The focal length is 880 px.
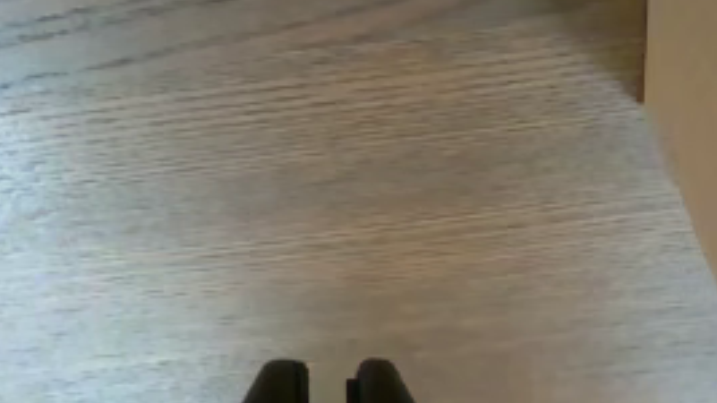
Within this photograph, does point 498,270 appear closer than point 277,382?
No

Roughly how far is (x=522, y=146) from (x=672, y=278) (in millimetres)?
64

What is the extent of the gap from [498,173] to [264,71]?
6.1cm

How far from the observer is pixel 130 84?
18.6 cm

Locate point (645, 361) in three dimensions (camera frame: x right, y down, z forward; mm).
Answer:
(82, 45, 259)

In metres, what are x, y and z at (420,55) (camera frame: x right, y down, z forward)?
(0.013, -0.031, 0.181)

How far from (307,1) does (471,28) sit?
0.034m

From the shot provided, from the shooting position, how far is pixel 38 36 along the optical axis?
0.177 meters

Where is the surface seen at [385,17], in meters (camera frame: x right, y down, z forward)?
(0.005, -0.037, 0.175)

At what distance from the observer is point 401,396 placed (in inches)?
3.37

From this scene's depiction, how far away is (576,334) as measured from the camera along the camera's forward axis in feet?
0.819

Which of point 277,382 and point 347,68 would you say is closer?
point 277,382

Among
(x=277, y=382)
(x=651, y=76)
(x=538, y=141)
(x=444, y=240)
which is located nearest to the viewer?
(x=277, y=382)

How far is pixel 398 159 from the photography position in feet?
0.665

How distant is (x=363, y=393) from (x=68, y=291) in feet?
0.550

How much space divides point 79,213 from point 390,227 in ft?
0.251

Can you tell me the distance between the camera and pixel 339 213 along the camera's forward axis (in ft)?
0.704

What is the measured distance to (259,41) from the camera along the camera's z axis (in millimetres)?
179

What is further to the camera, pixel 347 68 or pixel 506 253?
pixel 506 253

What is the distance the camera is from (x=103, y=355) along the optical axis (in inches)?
10.02

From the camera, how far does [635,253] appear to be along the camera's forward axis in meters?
0.226

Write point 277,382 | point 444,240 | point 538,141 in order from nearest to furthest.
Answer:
point 277,382 < point 538,141 < point 444,240

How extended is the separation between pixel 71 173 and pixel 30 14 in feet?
0.145
